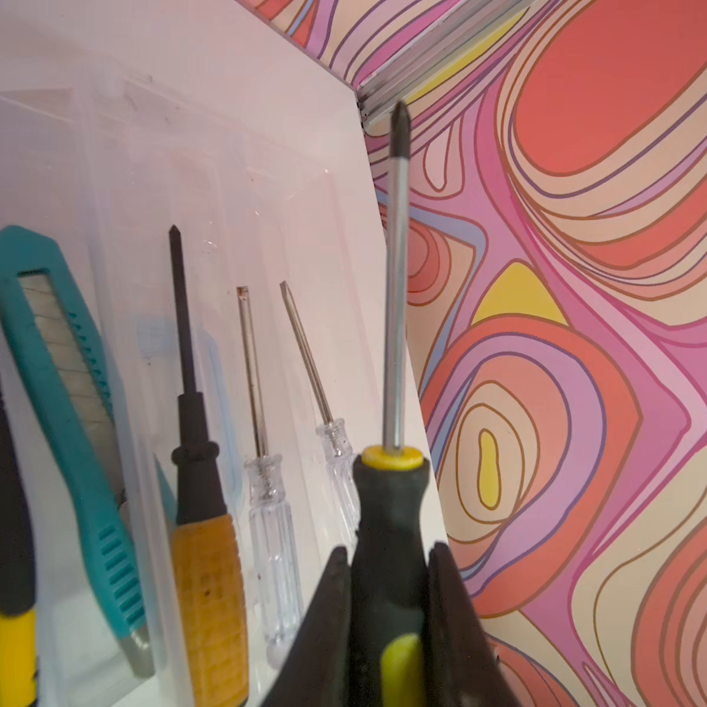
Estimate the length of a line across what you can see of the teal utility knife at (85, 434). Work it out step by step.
Real span ≈ 13.5 cm
Opposite edges: (14, 226), (141, 595)
Apparent span = √((141 − 14)² + (595 − 226)²) = 390 px
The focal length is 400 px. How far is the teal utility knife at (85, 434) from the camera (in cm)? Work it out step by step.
Distance from the camera = focal length × real span ÷ apparent span = 400 × 13.5 ÷ 390 = 13.8 cm
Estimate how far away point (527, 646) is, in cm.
49.2
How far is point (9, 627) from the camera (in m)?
0.115
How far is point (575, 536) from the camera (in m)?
0.454
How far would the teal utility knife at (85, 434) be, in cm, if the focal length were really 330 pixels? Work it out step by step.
Distance from the camera = focal length × real span ÷ apparent span = 330 × 13.5 ÷ 390 = 11.4 cm
